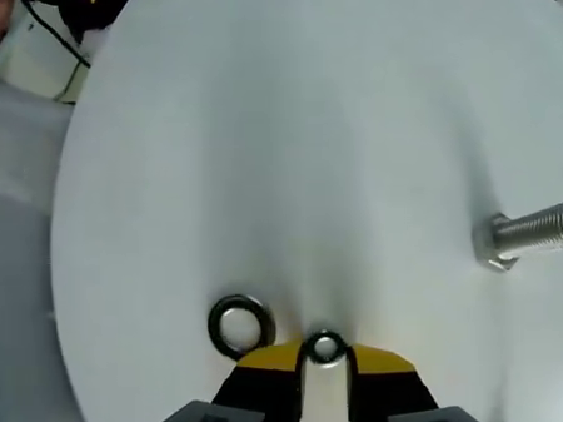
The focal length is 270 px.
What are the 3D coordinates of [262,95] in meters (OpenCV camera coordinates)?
(-0.013, -0.070, 0.151)

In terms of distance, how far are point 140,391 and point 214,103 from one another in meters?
0.182

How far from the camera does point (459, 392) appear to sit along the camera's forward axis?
93 mm

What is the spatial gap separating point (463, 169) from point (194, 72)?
0.612 feet

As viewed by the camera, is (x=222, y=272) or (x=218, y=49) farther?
(x=218, y=49)

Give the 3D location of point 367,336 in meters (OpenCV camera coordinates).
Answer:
(0.039, 0.059, 0.110)

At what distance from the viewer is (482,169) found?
122mm

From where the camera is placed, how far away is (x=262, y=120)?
0.146 m

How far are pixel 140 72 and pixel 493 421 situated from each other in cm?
35.7

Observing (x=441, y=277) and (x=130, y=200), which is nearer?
(x=441, y=277)

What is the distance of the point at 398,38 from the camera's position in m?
0.154

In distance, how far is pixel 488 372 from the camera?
0.092 m

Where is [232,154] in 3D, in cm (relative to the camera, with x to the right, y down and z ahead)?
(-2.7, -3.1, 14.3)

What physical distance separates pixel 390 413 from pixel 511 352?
4.28 inches

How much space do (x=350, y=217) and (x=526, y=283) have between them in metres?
0.116

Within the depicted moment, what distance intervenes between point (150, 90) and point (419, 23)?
0.219 meters

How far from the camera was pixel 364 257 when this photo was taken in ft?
0.393

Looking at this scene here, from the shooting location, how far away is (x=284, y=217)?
0.130 meters

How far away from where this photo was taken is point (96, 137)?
16.7 centimetres

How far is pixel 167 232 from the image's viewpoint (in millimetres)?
137

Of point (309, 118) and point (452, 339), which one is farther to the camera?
point (309, 118)
